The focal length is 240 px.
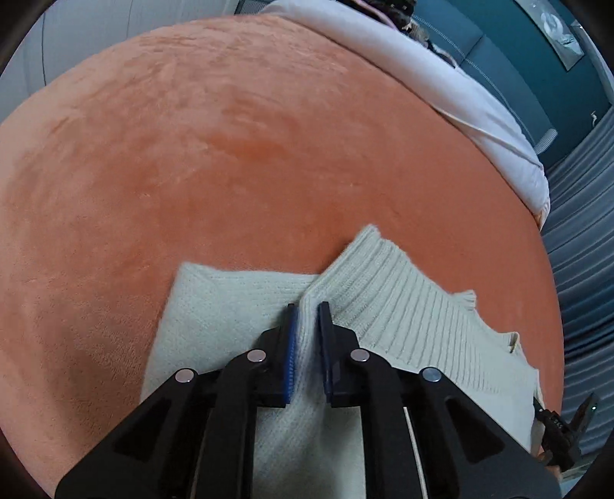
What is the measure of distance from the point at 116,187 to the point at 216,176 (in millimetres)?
62

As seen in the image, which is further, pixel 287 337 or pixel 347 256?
pixel 347 256

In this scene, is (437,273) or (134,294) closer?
(134,294)

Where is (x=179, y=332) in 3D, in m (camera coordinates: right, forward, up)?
(-0.055, 0.087, -0.035)

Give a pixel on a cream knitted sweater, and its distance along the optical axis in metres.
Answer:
(403, 318), 0.130 metres

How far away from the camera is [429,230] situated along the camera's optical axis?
0.687 feet

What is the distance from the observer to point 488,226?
31.6 centimetres

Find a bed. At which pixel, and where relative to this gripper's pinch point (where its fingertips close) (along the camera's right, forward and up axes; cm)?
(230, 153), offset (-5.1, 1.0, 9.8)

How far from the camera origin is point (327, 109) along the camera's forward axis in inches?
8.89

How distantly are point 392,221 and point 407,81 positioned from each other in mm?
632

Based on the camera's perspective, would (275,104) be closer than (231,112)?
No

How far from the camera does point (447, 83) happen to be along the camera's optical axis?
0.502 metres

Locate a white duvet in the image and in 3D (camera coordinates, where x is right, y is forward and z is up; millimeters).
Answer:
(460,96), at (496, 522, 499)

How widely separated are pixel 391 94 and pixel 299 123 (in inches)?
13.97

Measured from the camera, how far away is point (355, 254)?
0.459 feet

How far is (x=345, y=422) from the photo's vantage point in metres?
0.090

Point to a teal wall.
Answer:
(517, 50)

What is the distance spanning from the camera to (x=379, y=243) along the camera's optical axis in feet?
0.503

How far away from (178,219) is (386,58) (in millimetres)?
714

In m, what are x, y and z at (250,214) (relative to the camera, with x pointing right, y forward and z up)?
(-0.032, 0.129, 0.020)

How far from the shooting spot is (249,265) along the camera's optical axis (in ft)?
0.381
